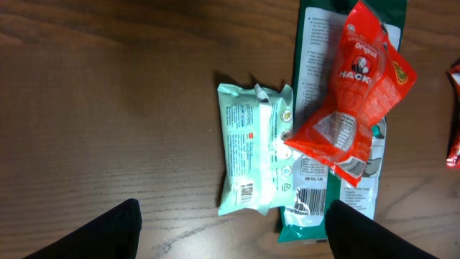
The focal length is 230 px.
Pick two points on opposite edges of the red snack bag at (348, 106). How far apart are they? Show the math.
True size ≈ 14.5 cm
Opposite edges: (318, 161), (387, 38)
Apparent size = √((387 - 318)² + (161 - 38)²) = 141 px
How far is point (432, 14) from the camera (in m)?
0.31
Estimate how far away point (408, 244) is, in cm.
6.0
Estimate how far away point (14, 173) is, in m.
0.20
